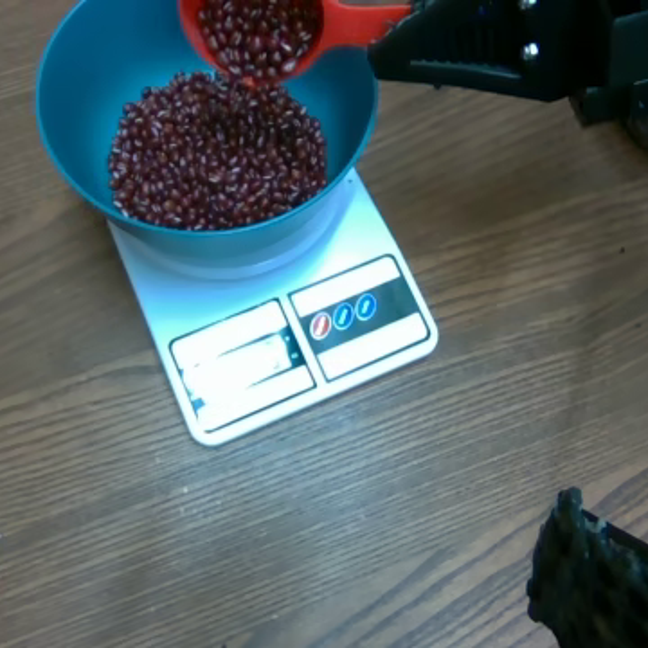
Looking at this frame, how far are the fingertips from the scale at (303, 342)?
9.3 inches away.
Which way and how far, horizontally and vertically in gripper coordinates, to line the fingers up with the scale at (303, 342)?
It's 0.8 inches right and 3.2 inches down in the gripper's frame.
